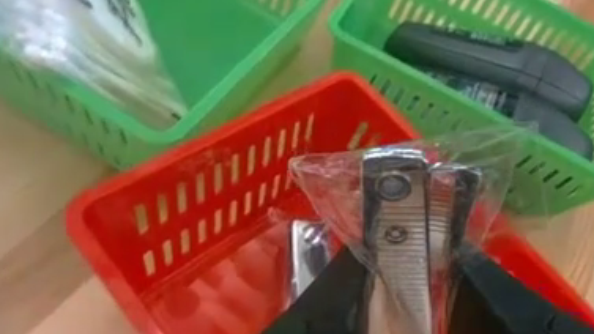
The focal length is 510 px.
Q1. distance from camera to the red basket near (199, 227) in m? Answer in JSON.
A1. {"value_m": 0.190}

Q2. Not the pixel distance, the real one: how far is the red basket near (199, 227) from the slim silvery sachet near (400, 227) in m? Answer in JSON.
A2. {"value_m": 0.120}

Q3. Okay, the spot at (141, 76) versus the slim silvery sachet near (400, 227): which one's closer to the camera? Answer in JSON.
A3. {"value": "slim silvery sachet near (400, 227)"}

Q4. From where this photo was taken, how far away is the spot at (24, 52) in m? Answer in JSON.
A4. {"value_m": 0.158}

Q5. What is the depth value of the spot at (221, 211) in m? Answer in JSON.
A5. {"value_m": 0.193}

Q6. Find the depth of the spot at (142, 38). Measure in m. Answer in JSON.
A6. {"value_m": 0.205}

